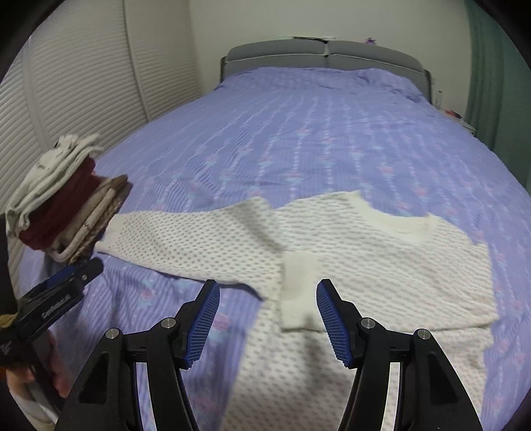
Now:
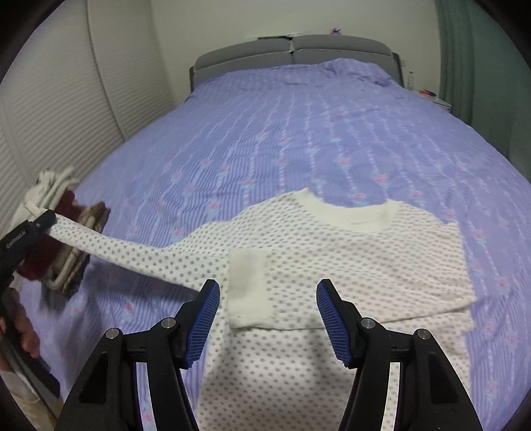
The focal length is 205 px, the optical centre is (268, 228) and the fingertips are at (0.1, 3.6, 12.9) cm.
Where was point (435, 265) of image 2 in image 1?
[468, 282]
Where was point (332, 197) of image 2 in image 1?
[379, 203]
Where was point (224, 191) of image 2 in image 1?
[268, 181]
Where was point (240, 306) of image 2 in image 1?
[292, 306]
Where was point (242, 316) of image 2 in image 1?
[295, 316]
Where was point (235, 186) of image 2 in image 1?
[279, 178]
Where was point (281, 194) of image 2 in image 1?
[331, 192]
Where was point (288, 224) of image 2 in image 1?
[340, 227]
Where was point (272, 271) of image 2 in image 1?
[324, 274]
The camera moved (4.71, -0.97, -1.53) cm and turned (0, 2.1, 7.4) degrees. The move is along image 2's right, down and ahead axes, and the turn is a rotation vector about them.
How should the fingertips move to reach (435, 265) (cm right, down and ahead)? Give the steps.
Same point in image 1: (468, 282)
Lens distortion: too large to triangulate
Depth ≈ 16.9 cm
Right of the camera ≈ 18.8 cm
Down from the camera ≈ 4.2 cm
From the fingertips = (right, down, depth) - fingertips = (18.8, 4.2, 16.9) - (0.1, 3.6, 12.9) = (18.7, 0.6, 4.0) cm
Is that point where the fingertips would close? no
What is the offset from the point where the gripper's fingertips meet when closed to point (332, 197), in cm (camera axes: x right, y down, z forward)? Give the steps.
Same point in image 1: (379, 203)
Lens distortion: too large to triangulate
Depth ≈ 26.1 cm
Right of the camera ≈ 8.5 cm
Down from the camera ≈ -4.0 cm
From the fingertips = (right, down, depth) - fingertips = (8.5, -4.0, 26.1) - (0.1, 3.6, 12.9) = (8.4, -7.6, 13.2) cm
Is that point where the fingertips would close? no
